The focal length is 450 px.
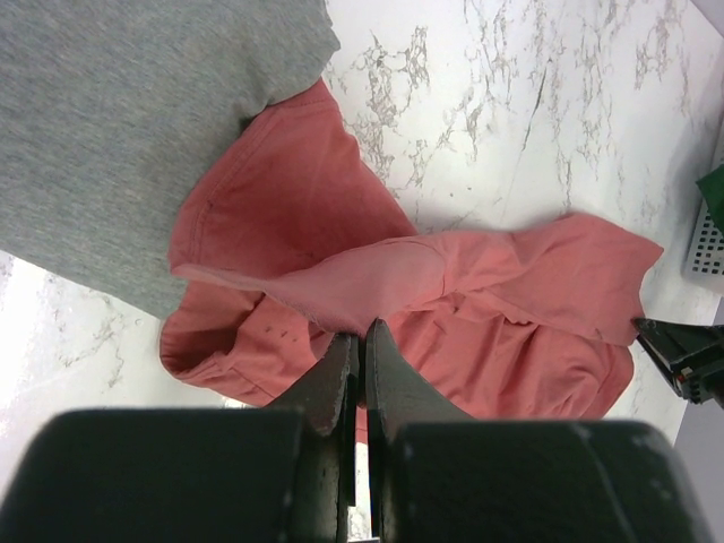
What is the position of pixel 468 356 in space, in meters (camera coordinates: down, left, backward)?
(0.089, -0.106, -0.471)

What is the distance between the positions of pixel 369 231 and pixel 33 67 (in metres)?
0.234

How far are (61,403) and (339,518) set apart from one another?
31.4cm

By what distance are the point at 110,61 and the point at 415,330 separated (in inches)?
12.38

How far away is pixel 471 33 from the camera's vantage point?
0.406m

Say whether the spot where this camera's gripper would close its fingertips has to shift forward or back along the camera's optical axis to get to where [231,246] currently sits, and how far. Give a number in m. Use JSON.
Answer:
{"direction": "forward", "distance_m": 0.153}

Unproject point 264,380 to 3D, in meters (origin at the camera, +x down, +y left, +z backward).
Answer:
(0.085, 0.083, -0.352)

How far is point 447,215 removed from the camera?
0.428 meters

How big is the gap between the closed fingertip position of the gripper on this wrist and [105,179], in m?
0.184

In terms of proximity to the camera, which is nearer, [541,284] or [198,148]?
[198,148]

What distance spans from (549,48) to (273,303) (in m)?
0.381

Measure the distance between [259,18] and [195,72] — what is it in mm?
53

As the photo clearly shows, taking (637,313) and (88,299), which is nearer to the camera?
(88,299)

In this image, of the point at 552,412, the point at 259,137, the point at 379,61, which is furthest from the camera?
the point at 552,412

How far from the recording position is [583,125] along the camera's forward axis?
496 millimetres

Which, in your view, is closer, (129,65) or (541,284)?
(129,65)

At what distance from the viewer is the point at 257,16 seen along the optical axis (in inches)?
10.57

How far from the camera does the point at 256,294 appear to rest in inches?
13.45

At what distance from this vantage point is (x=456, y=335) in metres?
0.457

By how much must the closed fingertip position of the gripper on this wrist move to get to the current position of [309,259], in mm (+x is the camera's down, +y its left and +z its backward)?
(-29, 44, -193)

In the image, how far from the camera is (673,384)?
0.519 metres

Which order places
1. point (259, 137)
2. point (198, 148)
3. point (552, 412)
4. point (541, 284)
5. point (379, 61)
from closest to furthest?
1. point (198, 148)
2. point (259, 137)
3. point (379, 61)
4. point (541, 284)
5. point (552, 412)

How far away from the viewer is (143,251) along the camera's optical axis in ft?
0.850

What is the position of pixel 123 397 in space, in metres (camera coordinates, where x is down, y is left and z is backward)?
(0.090, 0.177, -0.319)

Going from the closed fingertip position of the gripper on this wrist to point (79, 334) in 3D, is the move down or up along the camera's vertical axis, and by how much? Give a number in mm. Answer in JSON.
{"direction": "down", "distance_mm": 23}

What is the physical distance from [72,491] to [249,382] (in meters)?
0.333

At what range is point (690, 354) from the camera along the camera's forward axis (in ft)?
1.610
